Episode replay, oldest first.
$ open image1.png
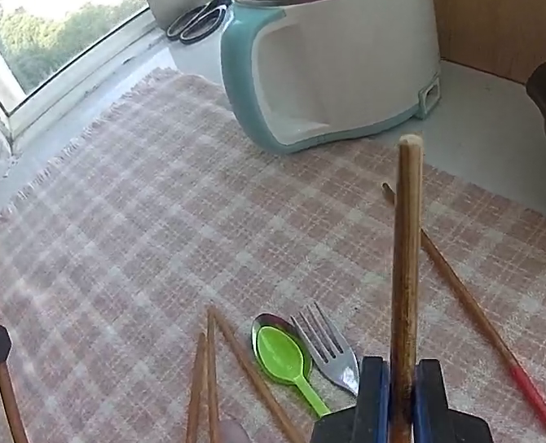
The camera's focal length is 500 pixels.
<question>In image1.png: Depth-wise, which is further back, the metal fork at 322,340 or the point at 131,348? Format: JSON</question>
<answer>{"estimate": "point at 131,348"}</answer>
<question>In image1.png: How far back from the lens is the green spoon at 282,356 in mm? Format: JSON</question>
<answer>{"estimate_mm": 317}</answer>
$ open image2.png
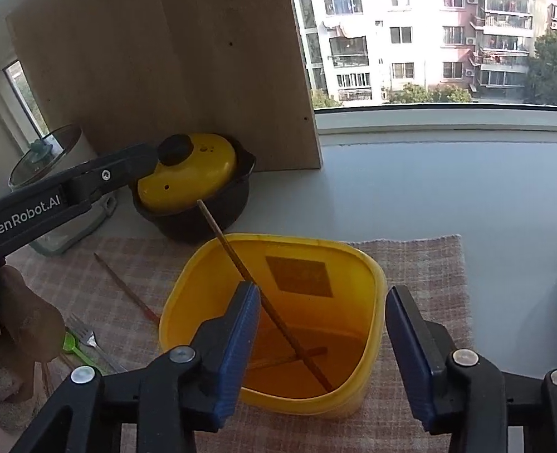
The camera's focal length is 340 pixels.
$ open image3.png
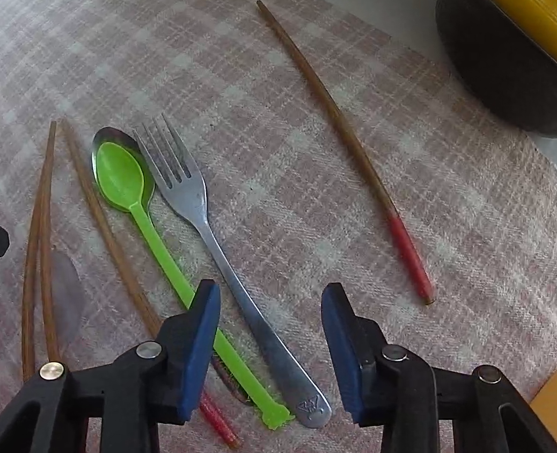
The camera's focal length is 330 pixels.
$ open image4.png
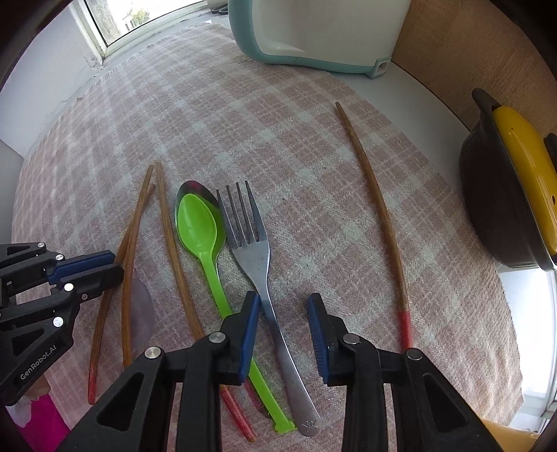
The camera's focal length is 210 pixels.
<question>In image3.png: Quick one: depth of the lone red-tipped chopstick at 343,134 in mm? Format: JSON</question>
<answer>{"estimate_mm": 172}</answer>
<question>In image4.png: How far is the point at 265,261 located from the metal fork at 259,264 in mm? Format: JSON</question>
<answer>{"estimate_mm": 4}</answer>
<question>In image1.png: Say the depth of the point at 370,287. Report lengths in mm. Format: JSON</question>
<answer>{"estimate_mm": 337}</answer>
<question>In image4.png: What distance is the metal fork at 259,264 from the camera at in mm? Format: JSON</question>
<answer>{"estimate_mm": 131}</answer>
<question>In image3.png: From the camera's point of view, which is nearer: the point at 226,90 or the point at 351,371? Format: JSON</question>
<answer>{"estimate": "point at 351,371"}</answer>
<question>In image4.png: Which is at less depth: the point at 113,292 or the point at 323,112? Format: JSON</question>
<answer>{"estimate": "point at 113,292"}</answer>
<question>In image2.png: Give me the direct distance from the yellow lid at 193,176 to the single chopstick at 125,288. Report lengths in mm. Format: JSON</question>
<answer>{"estimate_mm": 185}</answer>
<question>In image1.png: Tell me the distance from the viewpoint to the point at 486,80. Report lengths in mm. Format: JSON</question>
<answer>{"estimate_mm": 445}</answer>
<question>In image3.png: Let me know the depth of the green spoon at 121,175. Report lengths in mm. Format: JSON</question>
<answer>{"estimate_mm": 165}</answer>
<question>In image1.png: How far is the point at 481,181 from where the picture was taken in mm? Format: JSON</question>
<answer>{"estimate_mm": 366}</answer>
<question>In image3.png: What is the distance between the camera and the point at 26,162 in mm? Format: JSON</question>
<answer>{"estimate_mm": 178}</answer>
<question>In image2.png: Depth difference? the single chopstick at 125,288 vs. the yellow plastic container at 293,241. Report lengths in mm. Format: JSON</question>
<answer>{"estimate_mm": 192}</answer>
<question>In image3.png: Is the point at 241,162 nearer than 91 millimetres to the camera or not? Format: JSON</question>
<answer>{"estimate": false}</answer>
